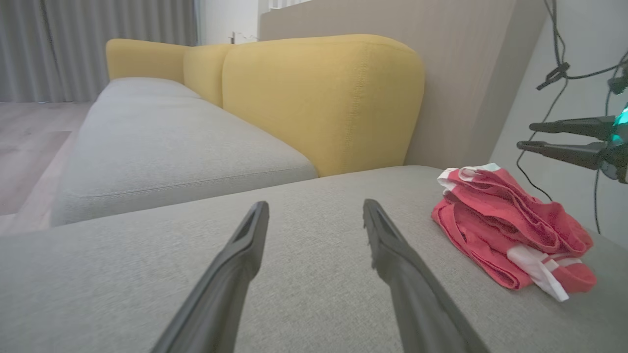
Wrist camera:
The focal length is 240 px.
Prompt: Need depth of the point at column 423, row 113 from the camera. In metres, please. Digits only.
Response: 0.759

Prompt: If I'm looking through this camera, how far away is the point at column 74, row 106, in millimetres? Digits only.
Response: 2373

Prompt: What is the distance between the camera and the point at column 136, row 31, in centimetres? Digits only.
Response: 265.6

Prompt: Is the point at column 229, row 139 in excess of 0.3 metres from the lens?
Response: Yes

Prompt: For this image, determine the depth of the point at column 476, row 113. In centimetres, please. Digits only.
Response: 64.1

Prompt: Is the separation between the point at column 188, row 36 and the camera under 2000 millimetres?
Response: No

